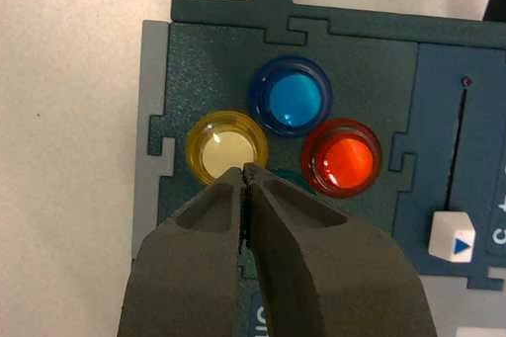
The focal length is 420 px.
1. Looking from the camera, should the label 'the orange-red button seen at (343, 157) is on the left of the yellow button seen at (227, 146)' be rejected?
Yes
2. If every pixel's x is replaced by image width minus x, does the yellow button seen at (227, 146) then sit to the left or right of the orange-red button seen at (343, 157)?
Right
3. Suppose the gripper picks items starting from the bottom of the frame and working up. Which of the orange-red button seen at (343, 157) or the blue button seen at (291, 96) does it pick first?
The orange-red button
